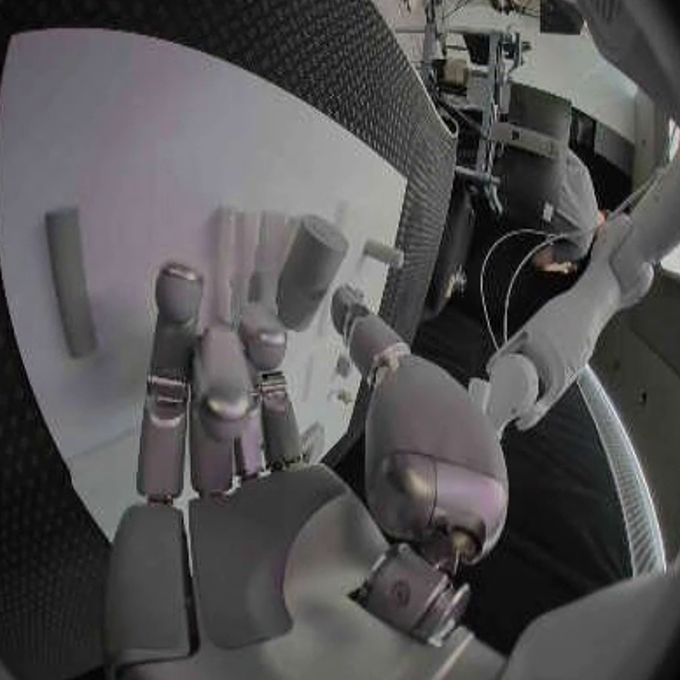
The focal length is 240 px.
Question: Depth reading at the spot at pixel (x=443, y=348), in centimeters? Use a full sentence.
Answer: The distance from the camera to the spot at pixel (x=443, y=348) is 173.6 cm.

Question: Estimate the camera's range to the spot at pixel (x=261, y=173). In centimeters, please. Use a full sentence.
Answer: The camera is separated from the spot at pixel (x=261, y=173) by 12.0 cm.

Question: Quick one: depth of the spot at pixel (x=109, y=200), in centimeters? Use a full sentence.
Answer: The range from the camera to the spot at pixel (x=109, y=200) is 5.9 cm.

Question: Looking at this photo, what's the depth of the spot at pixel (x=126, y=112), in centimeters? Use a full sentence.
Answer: The estimated depth of the spot at pixel (x=126, y=112) from the camera is 5.1 cm.

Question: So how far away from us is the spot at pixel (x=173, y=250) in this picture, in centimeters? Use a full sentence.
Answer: The spot at pixel (x=173, y=250) is at a depth of 9.4 cm.

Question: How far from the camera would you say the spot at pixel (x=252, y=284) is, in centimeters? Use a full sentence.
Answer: The estimated depth of the spot at pixel (x=252, y=284) from the camera is 13.6 cm.

